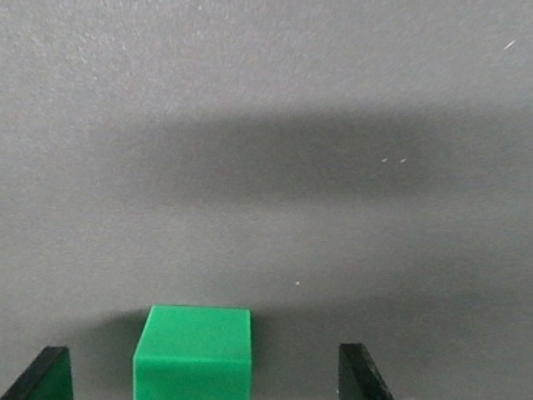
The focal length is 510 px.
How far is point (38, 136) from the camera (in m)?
0.167
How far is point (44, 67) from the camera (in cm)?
16.2
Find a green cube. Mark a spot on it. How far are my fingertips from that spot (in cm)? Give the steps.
Where the fingertips would meet: pixel (206, 382), depth ≈ 16.4 cm
Green cube: pixel (192, 383), depth ≈ 15.3 cm
Ahead = object depth − fingertip depth = 15.3 − 16.4 = -1.1 cm
Right of the fingertips ≈ -0.4 cm
Down from the fingertips ≈ -0.4 cm
Straight-line distance = √(ahead² + right² + down²) = √((-1.1)² + (-0.4)² + (-0.4)²) = 1.2 cm
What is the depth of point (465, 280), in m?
0.177
